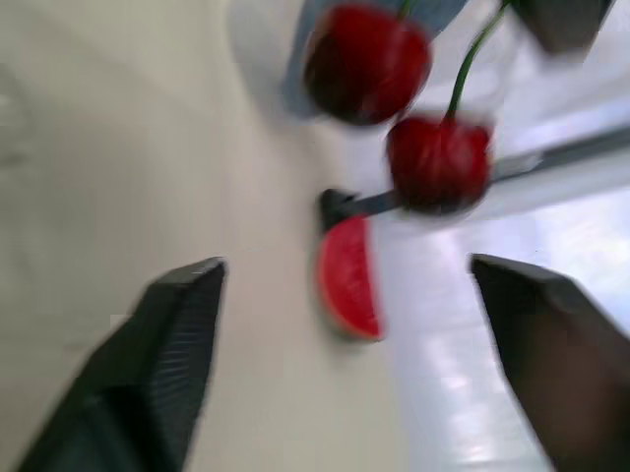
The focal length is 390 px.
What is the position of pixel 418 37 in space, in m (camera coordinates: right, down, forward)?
(0.025, -0.048, 0.092)

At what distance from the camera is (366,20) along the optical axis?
3.51 inches

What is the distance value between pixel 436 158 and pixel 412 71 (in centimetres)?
2.2

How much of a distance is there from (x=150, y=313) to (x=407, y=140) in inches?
2.76

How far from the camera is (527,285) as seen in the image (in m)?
0.076

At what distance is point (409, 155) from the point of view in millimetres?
95

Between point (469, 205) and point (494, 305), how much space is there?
0.084ft

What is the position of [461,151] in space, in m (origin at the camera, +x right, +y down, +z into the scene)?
(0.034, -0.020, 0.091)

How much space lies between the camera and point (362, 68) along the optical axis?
3.46 inches

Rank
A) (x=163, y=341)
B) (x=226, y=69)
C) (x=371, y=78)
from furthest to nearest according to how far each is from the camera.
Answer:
(x=226, y=69) → (x=371, y=78) → (x=163, y=341)

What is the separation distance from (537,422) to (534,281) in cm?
2.7

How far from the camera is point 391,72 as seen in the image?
3.49 inches

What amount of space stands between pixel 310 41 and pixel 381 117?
0.026 meters

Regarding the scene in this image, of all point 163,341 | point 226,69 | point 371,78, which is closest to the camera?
point 163,341

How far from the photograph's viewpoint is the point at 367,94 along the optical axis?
0.297 feet

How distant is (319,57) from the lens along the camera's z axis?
92 millimetres

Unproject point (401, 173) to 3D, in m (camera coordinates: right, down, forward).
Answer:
(0.022, -0.016, 0.099)

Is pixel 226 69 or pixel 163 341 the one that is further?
pixel 226 69

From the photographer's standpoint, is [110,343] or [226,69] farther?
[226,69]

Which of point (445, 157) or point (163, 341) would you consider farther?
point (445, 157)

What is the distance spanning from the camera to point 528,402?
7.6 cm

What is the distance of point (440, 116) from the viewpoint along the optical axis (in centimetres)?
9.5
